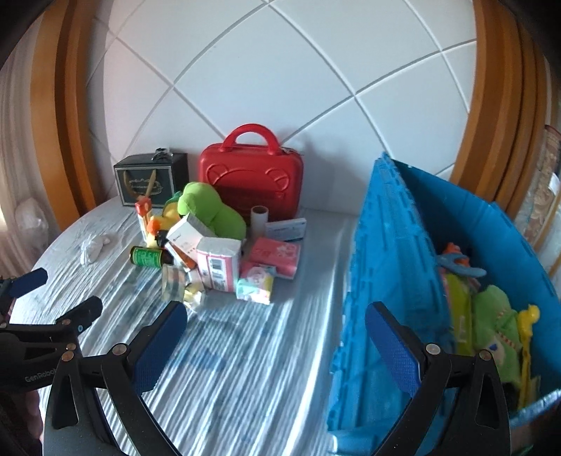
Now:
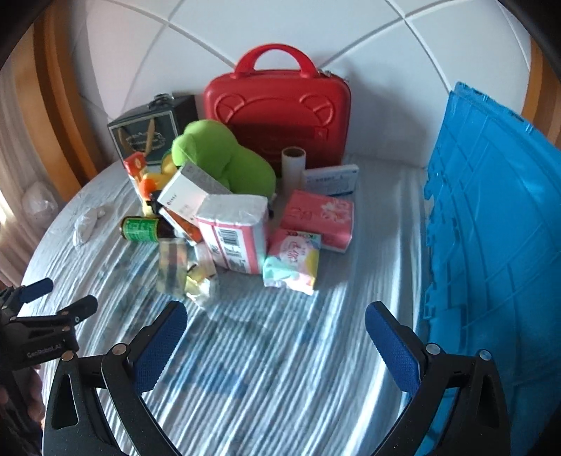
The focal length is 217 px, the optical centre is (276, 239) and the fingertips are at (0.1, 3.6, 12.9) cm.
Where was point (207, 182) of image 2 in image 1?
[202, 229]
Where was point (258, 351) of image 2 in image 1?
[233, 340]
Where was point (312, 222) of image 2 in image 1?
[270, 258]
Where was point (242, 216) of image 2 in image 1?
[225, 251]
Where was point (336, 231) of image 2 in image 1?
[286, 264]
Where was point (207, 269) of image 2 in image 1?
[199, 287]
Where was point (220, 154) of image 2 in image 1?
[210, 209]
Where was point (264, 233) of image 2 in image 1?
[238, 264]
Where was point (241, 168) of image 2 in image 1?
[223, 220]
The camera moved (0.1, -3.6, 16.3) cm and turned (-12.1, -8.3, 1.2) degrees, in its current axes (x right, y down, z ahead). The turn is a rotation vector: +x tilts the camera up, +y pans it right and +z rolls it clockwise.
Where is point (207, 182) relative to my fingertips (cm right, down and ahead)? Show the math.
Match in image 1: (202, 229)
Lens distortion: small
With the camera's turn undone = (202, 229) rotated by (12.1, 8.3, -1.2) degrees = (233, 184)
Parallax in x = 233 - 207 = 26 px
Pixels from centre = 233 - 276 = -43 px
Depth = (focal length * move right - pixels from centre * move ahead) / parallax = (217 * 0.1 - (-43) * 16.3) / 26 = (21.7 - (-700.9)) / 26 = 722.6 / 26 = 27.8 cm
Right of the camera ≈ -9.5 cm
Down from the camera ≈ -7.8 cm
From the fingertips = (right, down, depth) - fingertips = (-9.5, -7.8, 27.8) - (0.1, 3.6, 12.9) = (-9.6, -11.4, 14.9) cm
Would the fingertips close on that exact spot? no
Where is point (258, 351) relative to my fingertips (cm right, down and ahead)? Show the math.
Match in image 1: (233, 340)
Lens distortion: large, but it mostly cancels out here
With the camera's turn undone = (233, 340) rotated by (12.1, 8.3, -1.2) degrees = (268, 288)
Parallax in y = 288 - 351 = -63 px
Pixels from centre = 288 - 239 = 49 px
Depth = (focal length * move down - pixels from centre * move ahead) / parallax = (217 * (-3.6) - 49 * 16.3) / (-63) = (-781.2 - 798.7) / (-63) = -1579.9 / (-63) = 25.1 cm
Right of the camera ≈ -2.2 cm
Down from the camera ≈ 14.3 cm
From the fingertips = (right, down, depth) - fingertips = (-2.2, 14.3, 25.1) - (0.1, 3.6, 12.9) = (-2.3, 10.7, 12.2) cm
Would the fingertips close on that exact spot? no
